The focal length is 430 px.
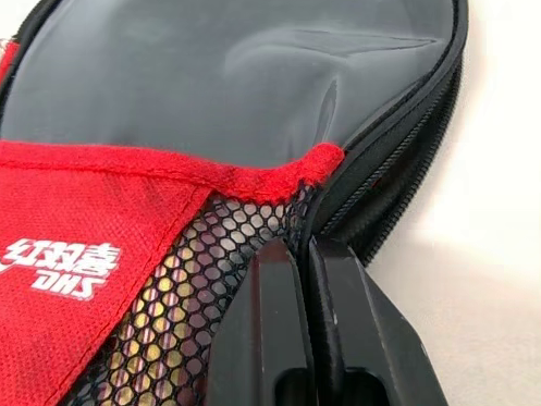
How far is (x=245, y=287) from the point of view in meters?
0.07

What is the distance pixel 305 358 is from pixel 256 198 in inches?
1.96

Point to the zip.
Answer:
(423, 136)

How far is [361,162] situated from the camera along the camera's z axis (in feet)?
0.34

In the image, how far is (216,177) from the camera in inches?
4.30

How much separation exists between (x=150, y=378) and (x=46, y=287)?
1.59 inches

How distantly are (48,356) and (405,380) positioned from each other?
0.08 m

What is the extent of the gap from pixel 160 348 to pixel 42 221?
0.182ft

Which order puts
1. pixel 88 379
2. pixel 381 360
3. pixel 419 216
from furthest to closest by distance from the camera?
pixel 419 216 → pixel 88 379 → pixel 381 360

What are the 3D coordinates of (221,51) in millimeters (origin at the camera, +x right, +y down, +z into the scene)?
(-16, -50, 141)

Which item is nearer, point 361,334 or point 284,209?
point 361,334

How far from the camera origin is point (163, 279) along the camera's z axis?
0.10 meters

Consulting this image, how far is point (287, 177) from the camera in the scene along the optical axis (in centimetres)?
10.4

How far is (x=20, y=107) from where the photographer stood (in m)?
0.15

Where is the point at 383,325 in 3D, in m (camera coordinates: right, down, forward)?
(0.017, 0.019, 0.065)

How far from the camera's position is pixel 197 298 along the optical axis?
9.3cm

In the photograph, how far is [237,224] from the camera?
0.10 metres

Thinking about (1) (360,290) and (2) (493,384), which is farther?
(2) (493,384)
